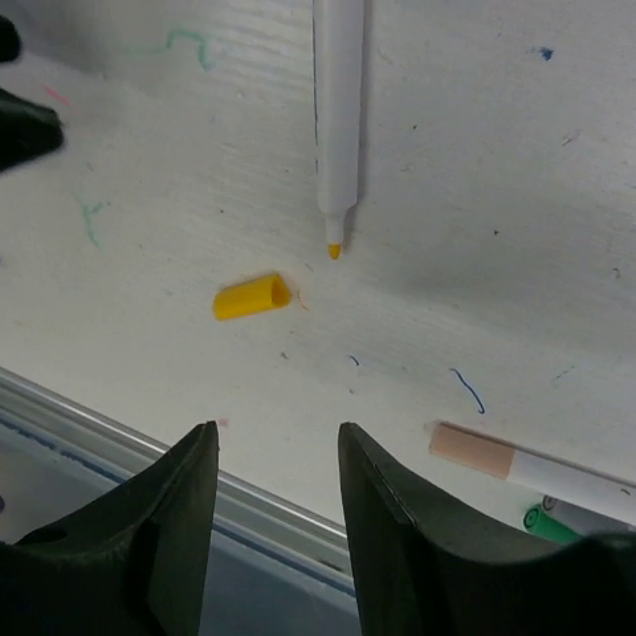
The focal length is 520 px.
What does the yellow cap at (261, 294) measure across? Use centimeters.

around 1.2 centimeters

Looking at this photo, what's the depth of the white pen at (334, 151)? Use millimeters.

around 149 millimeters

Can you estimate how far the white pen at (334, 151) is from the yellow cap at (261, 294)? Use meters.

around 0.064 meters

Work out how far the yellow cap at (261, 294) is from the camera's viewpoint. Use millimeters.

around 195 millimeters

